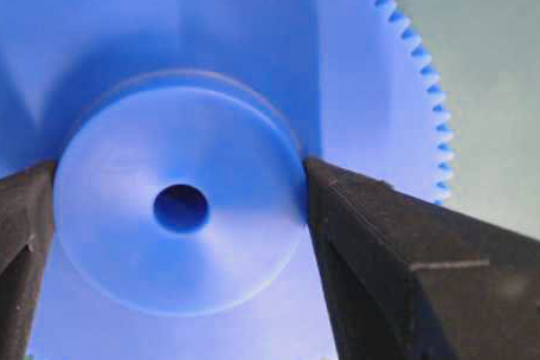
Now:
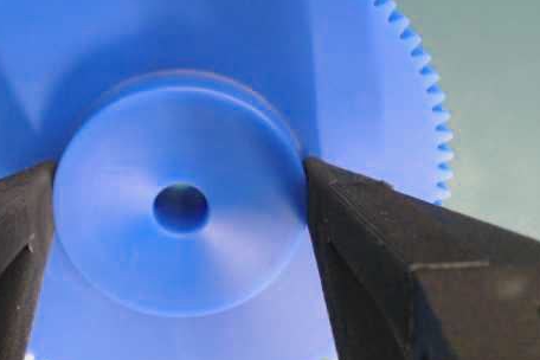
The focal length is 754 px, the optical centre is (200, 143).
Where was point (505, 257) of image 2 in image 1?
on the gripper
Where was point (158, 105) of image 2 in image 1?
moved
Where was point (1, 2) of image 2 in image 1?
moved
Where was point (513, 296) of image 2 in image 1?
on the gripper
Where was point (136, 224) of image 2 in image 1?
moved
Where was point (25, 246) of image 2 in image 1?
on the gripper
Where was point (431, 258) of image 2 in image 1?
on the gripper
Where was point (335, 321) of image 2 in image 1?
on the gripper
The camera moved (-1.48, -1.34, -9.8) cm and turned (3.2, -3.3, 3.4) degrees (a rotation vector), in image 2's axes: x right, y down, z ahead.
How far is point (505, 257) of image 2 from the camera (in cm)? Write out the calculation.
Same point in image 1: it moves with the camera, so can't triangulate
Estimated depth ≈ 9.8 cm
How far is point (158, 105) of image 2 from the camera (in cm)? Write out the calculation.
Same point in image 1: it moved, so can't triangulate
Estimated depth ≈ 15.4 cm
